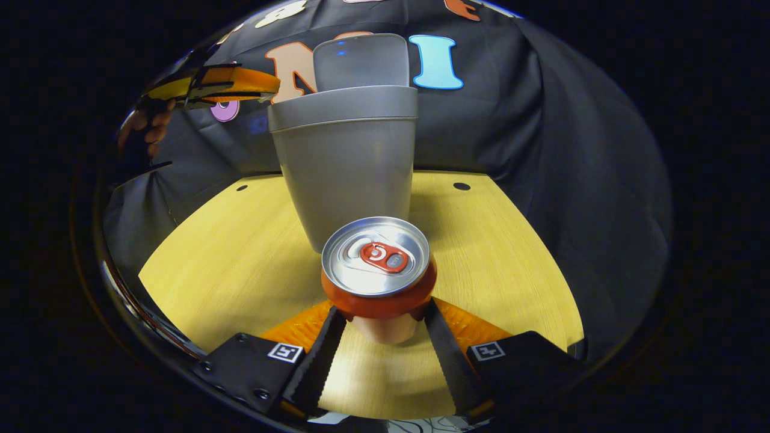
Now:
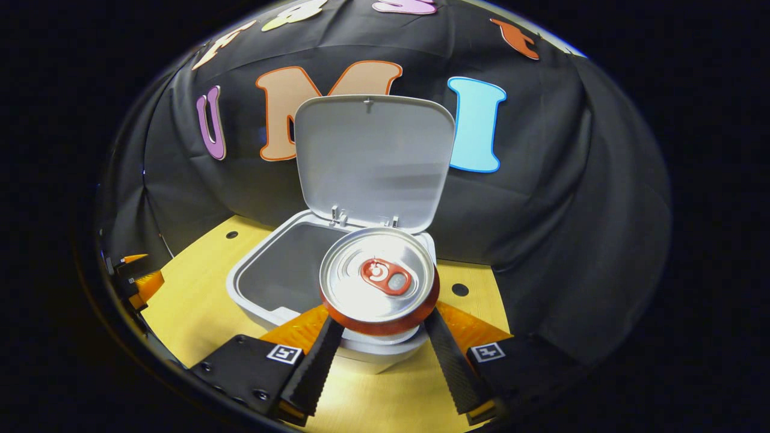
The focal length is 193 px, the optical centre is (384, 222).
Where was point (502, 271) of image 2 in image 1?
[500, 178]
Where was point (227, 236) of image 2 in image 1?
[237, 190]
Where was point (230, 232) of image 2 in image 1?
[240, 187]
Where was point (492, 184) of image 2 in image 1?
[461, 96]
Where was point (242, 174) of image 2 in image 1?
[252, 126]
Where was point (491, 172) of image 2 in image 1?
[457, 89]
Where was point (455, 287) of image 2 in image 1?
[456, 185]
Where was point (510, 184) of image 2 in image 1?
[476, 95]
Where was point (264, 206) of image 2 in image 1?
[274, 155]
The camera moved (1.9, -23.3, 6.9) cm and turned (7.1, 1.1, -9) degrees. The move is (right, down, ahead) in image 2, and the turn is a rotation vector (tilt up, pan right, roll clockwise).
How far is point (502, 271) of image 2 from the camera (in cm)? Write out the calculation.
In image 1: (500, 178)
Lens distortion: too large to triangulate
Depth ≈ 55.3 cm
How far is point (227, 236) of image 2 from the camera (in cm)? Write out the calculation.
In image 1: (237, 190)
Lens distortion: too large to triangulate
Depth ≈ 56.0 cm
